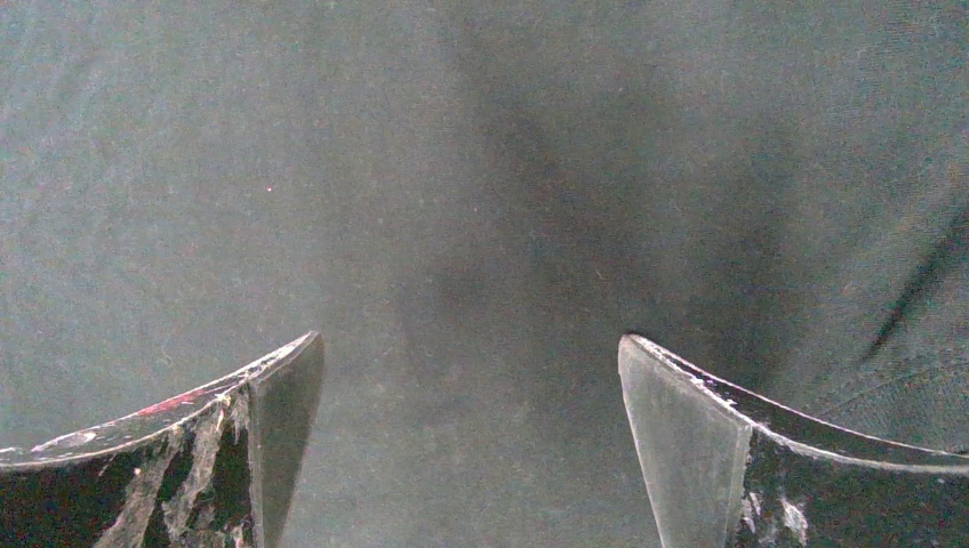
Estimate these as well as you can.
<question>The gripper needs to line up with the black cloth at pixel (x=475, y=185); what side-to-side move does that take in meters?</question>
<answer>Right by 0.001 m.</answer>
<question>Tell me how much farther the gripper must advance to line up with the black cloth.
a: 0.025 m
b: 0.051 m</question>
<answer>b: 0.051 m</answer>
